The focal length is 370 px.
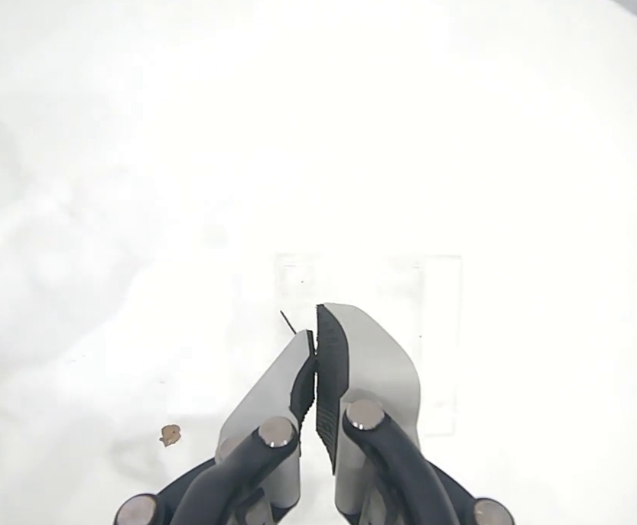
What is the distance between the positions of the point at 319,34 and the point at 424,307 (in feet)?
0.57

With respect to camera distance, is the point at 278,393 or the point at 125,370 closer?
the point at 278,393

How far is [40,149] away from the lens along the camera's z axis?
0.21 m

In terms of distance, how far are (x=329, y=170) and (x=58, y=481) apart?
24.0 centimetres

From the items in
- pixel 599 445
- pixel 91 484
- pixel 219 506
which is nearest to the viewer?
pixel 219 506

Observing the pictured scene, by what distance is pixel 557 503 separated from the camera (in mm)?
225

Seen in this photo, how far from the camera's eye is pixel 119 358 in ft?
0.69

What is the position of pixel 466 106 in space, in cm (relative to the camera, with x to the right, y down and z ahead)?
(8.9, -9.3, 23.4)

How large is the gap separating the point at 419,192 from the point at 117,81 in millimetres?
182

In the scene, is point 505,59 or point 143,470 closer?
point 143,470

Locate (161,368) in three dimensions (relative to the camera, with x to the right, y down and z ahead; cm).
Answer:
(-9.2, 6.4, 21.1)

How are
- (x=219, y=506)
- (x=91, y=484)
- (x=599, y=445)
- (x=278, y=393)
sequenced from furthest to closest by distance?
(x=599, y=445) > (x=91, y=484) > (x=278, y=393) > (x=219, y=506)

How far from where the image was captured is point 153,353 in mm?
211

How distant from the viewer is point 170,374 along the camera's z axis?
211mm

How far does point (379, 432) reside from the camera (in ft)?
0.25

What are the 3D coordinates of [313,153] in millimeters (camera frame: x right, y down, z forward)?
(-4, -60, 225)

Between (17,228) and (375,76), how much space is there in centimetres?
21.9

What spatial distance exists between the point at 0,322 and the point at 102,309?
0.186ft

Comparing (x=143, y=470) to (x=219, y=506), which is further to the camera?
(x=143, y=470)

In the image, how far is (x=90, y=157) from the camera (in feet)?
0.70

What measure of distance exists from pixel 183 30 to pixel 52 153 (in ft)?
0.33

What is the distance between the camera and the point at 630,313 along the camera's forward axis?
0.24 metres

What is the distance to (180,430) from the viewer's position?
0.687 feet
